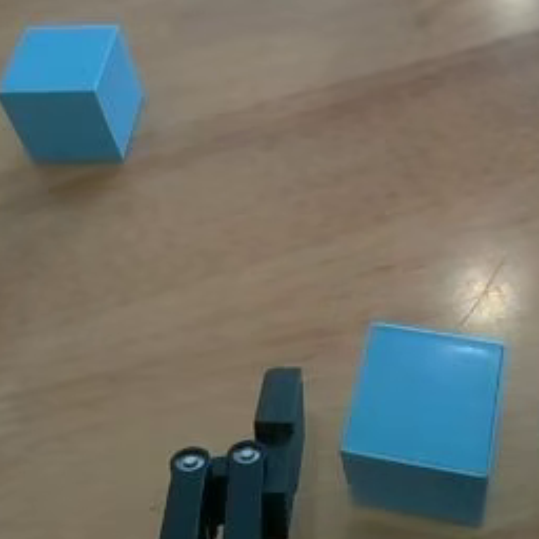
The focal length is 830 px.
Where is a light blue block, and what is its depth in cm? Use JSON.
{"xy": [426, 417], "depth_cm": 16.5}
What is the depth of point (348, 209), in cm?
24.3
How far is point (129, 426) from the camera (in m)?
0.202
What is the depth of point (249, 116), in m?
0.269
